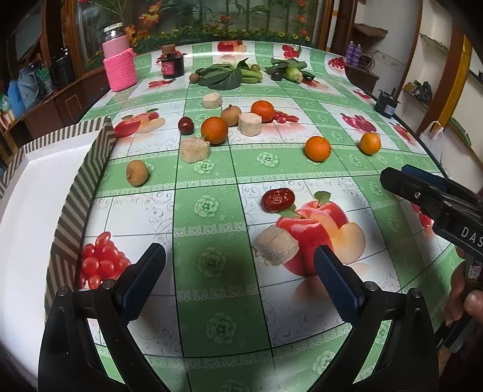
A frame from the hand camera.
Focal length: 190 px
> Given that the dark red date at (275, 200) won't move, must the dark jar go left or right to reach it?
right
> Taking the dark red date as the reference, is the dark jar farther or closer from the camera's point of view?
farther
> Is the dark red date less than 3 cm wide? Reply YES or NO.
YES
